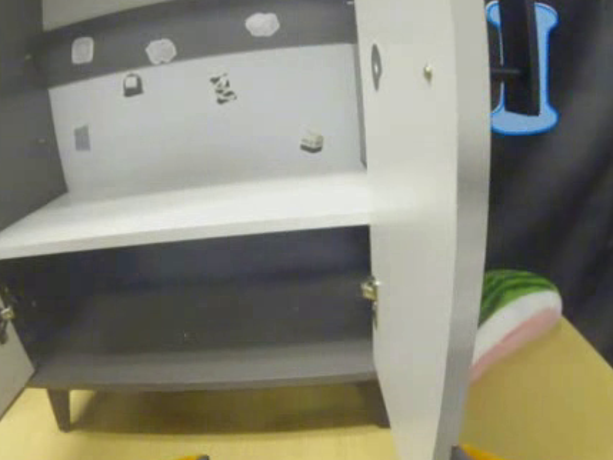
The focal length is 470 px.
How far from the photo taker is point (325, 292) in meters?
0.698

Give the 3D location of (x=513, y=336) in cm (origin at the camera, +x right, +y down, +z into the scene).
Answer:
(29.2, 16.5, 58.0)

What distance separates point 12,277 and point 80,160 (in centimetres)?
25.9

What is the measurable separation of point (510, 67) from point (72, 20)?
685 millimetres

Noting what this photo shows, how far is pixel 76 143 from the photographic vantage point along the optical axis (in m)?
0.663

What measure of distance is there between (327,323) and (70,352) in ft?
1.250

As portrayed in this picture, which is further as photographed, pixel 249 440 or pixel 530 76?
pixel 249 440

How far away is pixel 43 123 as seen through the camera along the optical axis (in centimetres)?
61.5

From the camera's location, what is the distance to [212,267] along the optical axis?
0.749 m

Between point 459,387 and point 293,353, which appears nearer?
point 459,387

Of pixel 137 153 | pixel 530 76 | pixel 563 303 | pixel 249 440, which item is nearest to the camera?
pixel 530 76

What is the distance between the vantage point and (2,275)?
48.4 cm

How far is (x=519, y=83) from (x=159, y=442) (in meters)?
0.644

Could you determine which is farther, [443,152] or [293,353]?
[293,353]

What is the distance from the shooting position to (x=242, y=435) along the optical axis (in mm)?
561

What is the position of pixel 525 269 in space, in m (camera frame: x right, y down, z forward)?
(0.438, 0.082, 0.839)

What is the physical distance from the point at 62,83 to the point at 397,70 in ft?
1.958

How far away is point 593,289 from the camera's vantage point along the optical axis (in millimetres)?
854

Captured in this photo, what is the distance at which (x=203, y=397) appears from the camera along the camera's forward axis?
65.2 centimetres

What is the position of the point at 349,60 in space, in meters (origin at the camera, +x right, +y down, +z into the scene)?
(0.061, -0.289, 0.639)

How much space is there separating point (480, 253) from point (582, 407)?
0.508m

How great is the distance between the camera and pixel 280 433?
558mm

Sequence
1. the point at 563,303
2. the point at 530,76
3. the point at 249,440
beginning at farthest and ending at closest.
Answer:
the point at 563,303 > the point at 249,440 > the point at 530,76
